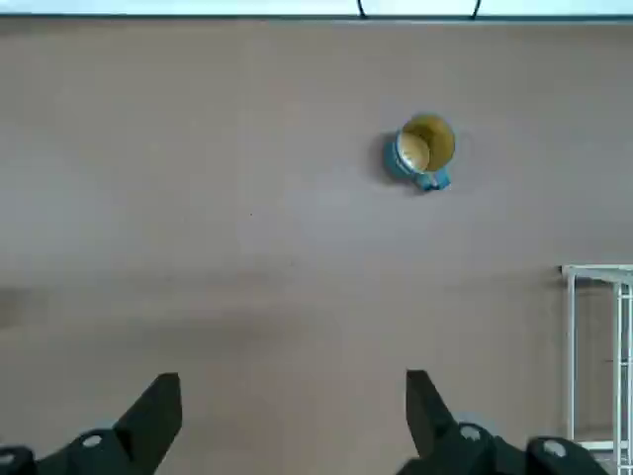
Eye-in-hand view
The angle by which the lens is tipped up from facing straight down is 3 degrees.
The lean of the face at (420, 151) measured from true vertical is 88 degrees.
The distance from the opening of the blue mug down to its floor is 7.9 cm.
